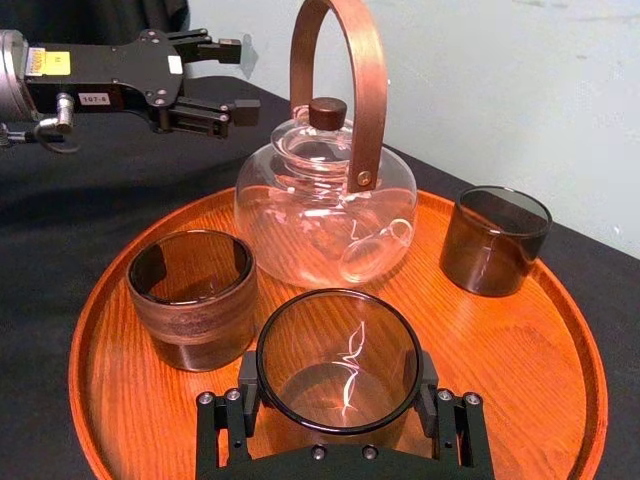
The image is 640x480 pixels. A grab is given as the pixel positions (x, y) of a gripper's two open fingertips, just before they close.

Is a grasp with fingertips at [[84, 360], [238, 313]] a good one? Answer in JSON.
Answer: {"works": false, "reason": "finger_hits_object"}

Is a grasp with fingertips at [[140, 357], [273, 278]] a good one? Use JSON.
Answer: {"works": true}

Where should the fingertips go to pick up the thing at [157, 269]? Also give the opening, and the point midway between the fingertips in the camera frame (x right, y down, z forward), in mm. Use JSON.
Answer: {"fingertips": [[121, 320], [271, 282]], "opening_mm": 90, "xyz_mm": [-74, 33, 239]}

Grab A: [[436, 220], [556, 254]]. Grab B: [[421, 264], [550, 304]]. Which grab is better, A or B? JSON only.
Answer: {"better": "A", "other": "misses"}

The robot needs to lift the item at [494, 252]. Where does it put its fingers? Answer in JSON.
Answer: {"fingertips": [[435, 224], [554, 258]]}

